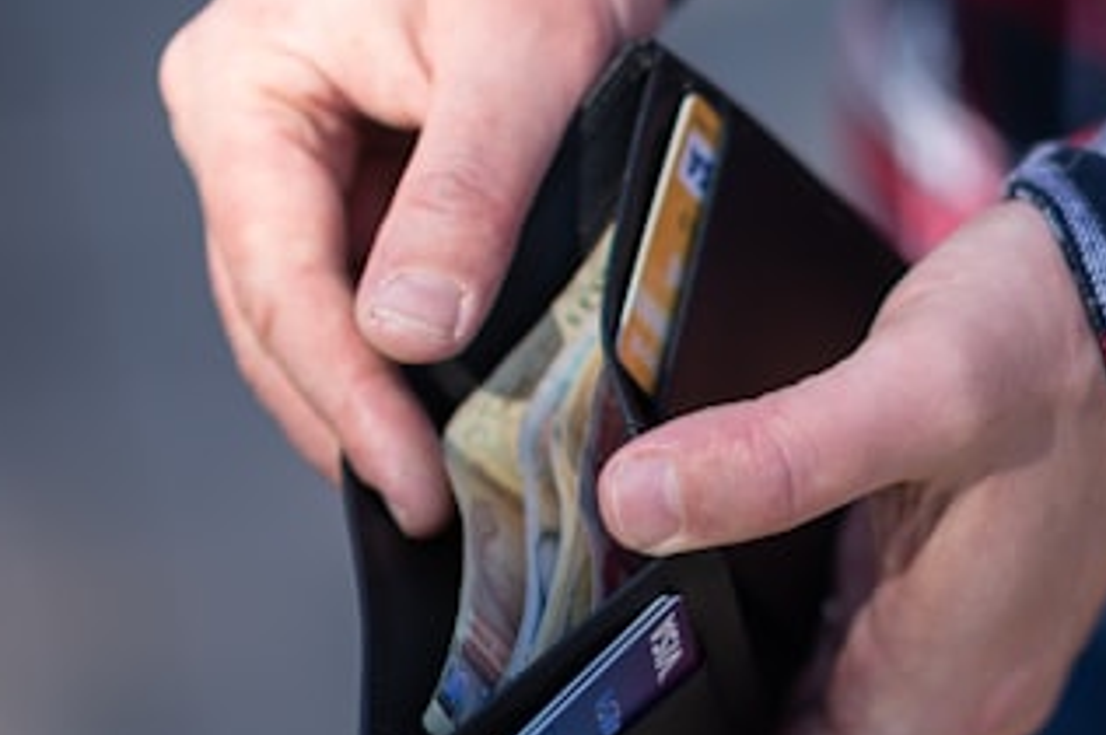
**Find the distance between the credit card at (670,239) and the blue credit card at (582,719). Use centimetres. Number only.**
10.0

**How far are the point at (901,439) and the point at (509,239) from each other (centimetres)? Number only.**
9.2

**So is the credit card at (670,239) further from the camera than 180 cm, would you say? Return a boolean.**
false

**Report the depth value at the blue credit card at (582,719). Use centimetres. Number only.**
74.1

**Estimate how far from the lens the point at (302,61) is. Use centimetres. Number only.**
81.3

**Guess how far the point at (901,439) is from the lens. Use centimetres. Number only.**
74.0

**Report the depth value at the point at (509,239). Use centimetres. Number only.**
78.2

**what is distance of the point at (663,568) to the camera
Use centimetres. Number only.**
74.2

